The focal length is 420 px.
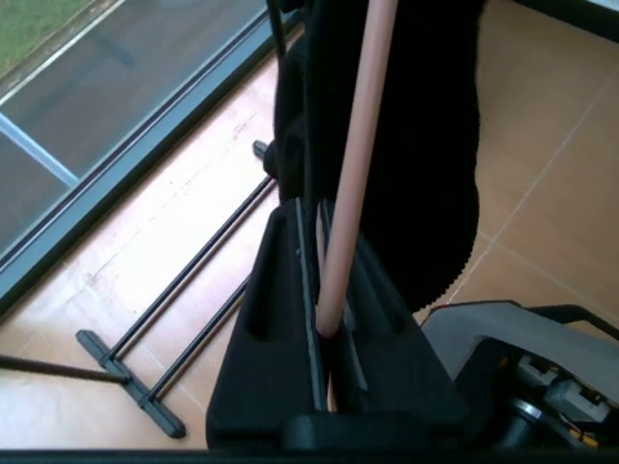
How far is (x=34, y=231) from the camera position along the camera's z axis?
3.858 ft

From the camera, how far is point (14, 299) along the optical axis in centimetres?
113.6

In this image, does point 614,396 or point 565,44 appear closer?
point 614,396

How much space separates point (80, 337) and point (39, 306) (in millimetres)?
188

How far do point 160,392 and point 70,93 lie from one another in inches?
30.86

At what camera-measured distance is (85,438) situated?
39.46 inches

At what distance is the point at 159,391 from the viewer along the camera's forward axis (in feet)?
3.370

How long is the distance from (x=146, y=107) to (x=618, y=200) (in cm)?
139.7

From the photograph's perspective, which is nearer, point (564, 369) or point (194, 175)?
point (564, 369)

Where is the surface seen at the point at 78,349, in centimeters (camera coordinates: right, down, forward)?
(-61.9, 31.7, 108.1)

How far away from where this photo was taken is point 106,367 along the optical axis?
103.5 centimetres

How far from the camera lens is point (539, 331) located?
2.932ft

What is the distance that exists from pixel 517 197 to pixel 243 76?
0.954 metres

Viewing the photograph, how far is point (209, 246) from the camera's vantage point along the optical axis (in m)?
1.180

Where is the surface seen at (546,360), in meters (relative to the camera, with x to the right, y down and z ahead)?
(0.483, 0.263, 0.885)

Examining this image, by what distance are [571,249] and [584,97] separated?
1.662ft

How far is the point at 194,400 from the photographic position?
103.0 cm

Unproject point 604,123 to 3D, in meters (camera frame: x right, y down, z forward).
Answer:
(0.875, -0.325, 1.300)

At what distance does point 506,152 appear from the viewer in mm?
1288

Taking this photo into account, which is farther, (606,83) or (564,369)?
(606,83)

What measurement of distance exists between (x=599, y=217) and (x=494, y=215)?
0.274m
